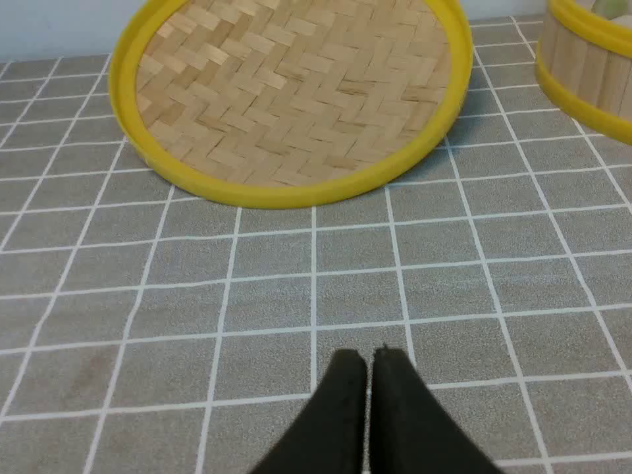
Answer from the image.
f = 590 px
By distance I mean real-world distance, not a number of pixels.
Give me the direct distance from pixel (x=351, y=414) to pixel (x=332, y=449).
1 cm.

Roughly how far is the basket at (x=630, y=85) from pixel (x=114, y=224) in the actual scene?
34 cm.

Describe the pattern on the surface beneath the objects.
It has a grid of grey square tiles separated by pale lines.

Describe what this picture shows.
A round woven item with a yellow rim lies on a grey tiled surface, with part of another yellow-rimmed woven container at the top right and dark gripper fingers at the bottom.

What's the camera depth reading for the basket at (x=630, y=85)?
38 cm.

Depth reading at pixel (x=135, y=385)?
29 cm.

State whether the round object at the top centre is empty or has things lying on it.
It is empty, with nothing lying on its visible surface.

